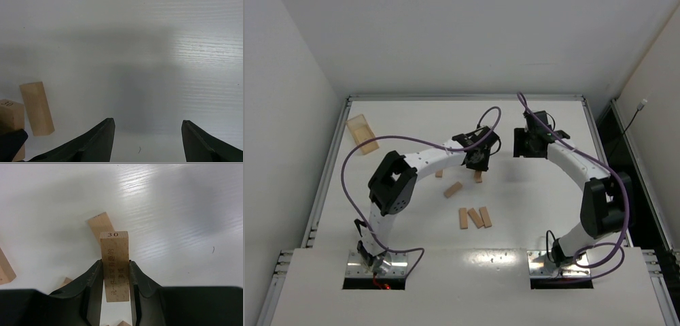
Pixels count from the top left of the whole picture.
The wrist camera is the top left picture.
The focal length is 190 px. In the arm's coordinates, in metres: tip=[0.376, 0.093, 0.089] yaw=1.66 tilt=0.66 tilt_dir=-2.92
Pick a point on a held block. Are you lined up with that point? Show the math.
Held block: at (9, 116)
Spot straight below the gripper: (154, 97)
Offset right in the picture ≈ -0.146 m
Offset up in the picture ≈ -0.008 m
Picture right, in the arm's axes = (cos(yaw), sin(yaw)) = (cos(1.66), sin(1.66)) = (-0.089, 0.996)
Picture up, in the arm's axes = (-sin(yaw), cos(yaw)) = (-0.996, -0.089)
Move = offset right · picture right + offset up · picture up = -0.146 · (-0.089, 0.996) + (-0.008) · (-0.996, -0.089) = (0.021, -0.145) m
Goal = tip + move = (0.376, 0.093) + (0.021, -0.145) = (0.397, -0.052) m
Length of the move = √(0.021² + (-0.145)²) = 0.147 m
Lined up (within 0.02 m)? 0.147 ≥ 0.02, so no
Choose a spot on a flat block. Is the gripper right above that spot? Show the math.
Flat block: at (37, 108)
Spot straight below the gripper: (154, 97)
Offset right in the picture ≈ -0.160 m
Offset up in the picture ≈ -0.015 m
Picture right, in the arm's axes = (cos(yaw), sin(yaw)) = (cos(1.66), sin(1.66)) = (-0.089, 0.996)
Picture up, in the arm's axes = (-sin(yaw), cos(yaw)) = (-0.996, -0.089)
Move = offset right · picture right + offset up · picture up = -0.160 · (-0.089, 0.996) + (-0.015) · (-0.996, -0.089) = (0.029, -0.158) m
Goal = tip + move = (0.376, 0.093) + (0.029, -0.158) = (0.405, -0.065) m
Length of the move = √(0.029² + (-0.158)²) = 0.161 m
Lined up (within 0.02 m)? 0.161 ≥ 0.02, so no
